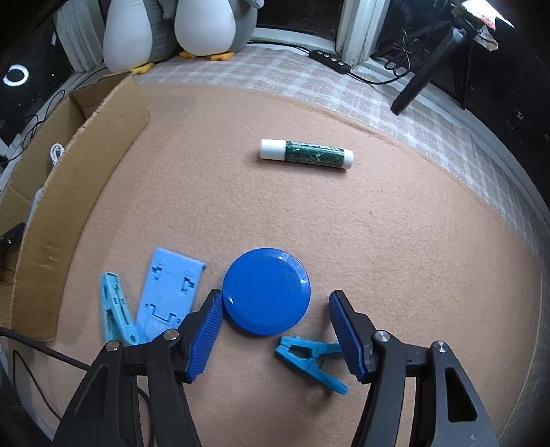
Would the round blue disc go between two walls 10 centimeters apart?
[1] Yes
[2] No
1
